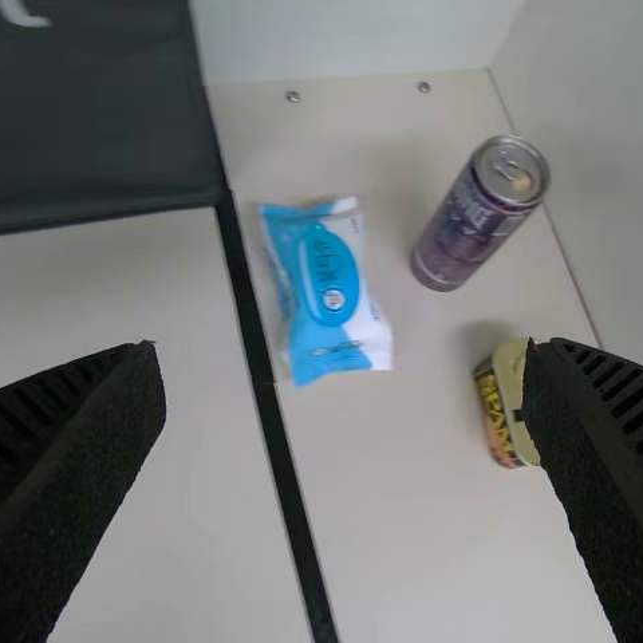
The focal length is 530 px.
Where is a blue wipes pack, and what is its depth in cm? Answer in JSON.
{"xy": [336, 331], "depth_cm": 39.7}
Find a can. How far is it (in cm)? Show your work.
Location: (504, 181)
Edges: (450, 189), (505, 239)
Span in the image = √((505 - 450)² + (239 - 189)²) = 74 px
True span ≈ 5.3 cm
Depth = focal length × true span / span in the image = 530 × 5.3 / 74 = 38.0 cm
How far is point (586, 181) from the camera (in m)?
0.49
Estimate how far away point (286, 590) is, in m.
0.38
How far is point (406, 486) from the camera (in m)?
0.42
